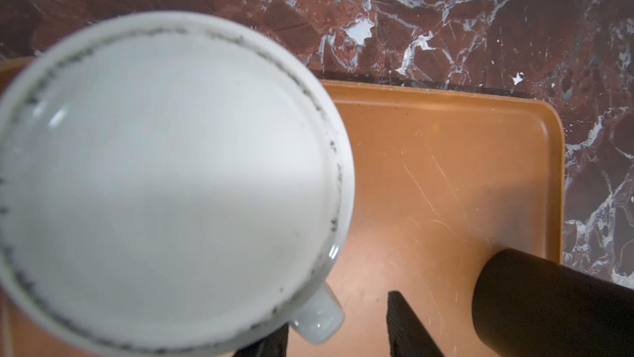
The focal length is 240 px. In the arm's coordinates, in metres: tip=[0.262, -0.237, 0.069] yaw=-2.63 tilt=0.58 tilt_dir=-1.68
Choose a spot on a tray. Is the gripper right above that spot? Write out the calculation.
Tray: pixel (460, 176)
Going straight down, the gripper lands at: (301, 255)
Offset right in the image ≈ 0.128 m
Offset up in the image ≈ 0.044 m
Image right, in the arm's axes = (cos(yaw), sin(yaw)) = (cos(-2.63), sin(-2.63)) = (-0.872, -0.490)
Image up, in the arm's axes = (-sin(yaw), cos(yaw)) = (0.490, -0.872)
Move = offset right × image right + offset up × image up = 0.128 × (-0.872, -0.490) + 0.044 × (0.490, -0.872) = (-0.090, -0.101) m
Goal = tip + move = (0.262, -0.237) + (-0.090, -0.101) = (0.172, -0.338) m
Length of the move = √((-0.090)² + (-0.101)²) = 0.135 m
Lined up (within 0.02 m)? 0.135 ≥ 0.02, so no
